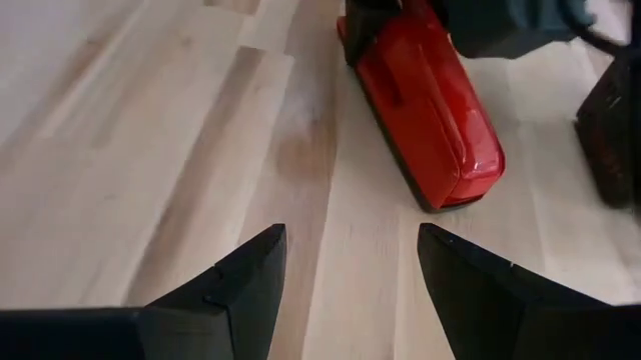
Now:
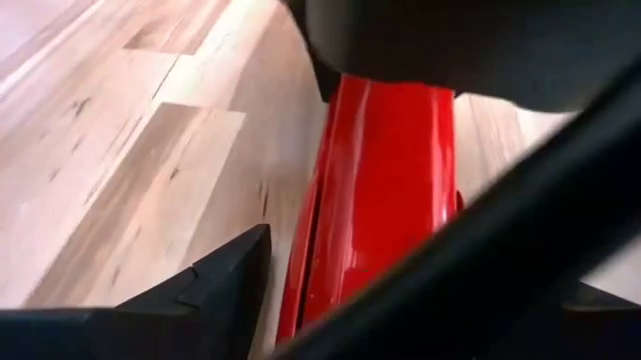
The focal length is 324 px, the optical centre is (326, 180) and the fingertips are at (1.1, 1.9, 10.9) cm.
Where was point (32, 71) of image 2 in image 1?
[146, 15]
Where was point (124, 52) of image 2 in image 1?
[206, 8]
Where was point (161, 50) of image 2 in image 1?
[232, 9]
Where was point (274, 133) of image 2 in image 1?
[313, 71]
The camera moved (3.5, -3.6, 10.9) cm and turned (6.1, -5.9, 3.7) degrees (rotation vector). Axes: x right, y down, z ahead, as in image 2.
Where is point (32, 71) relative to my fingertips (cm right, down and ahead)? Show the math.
Match in image 1: (146, 15)
Lens distortion: small
With the camera's turn undone = (146, 15) rotated by (-6.1, 5.9, -3.7) degrees = (186, 73)
Shift in x = 186 - 32 = 154 px
Pixels from centre = 186 - 326 = -140 px
Depth = (focal length · move right - pixels from centre · move ahead) / shift = (324 · 3.5 - (-140) · 10.9) / 154 = (1134 - (-1526)) / 154 = 2660 / 154 = 17.3 cm
Right of the camera ≈ -16.0 cm
Down from the camera ≈ -5.9 cm
Offset = (right, down, depth) - fingertips = (-16.0, -5.9, 17.3) - (1.1, 1.9, 10.9) = (-17.1, -7.8, 6.4) cm
If I closed now, would that point be between the fingertips? no
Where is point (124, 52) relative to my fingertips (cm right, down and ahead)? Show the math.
Match in image 1: (206, 8)
Lens distortion: small
With the camera's turn undone = (206, 8) rotated by (-6.1, 5.9, -3.7) degrees = (238, 61)
Shift in x = 238 - 124 = 114 px
Pixels from centre = 238 - 326 = -88 px
Depth = (focal length · move right - pixels from centre · move ahead) / shift = (324 · 3.5 - (-88) · 10.9) / 114 = (1134 - (-959.2)) / 114 = 2093.2 / 114 = 18.4 cm
Right of the camera ≈ -11.7 cm
Down from the camera ≈ -7.3 cm
Offset = (right, down, depth) - fingertips = (-11.7, -7.3, 18.4) - (1.1, 1.9, 10.9) = (-12.8, -9.2, 7.5) cm
If I closed now, would that point be between the fingertips? no
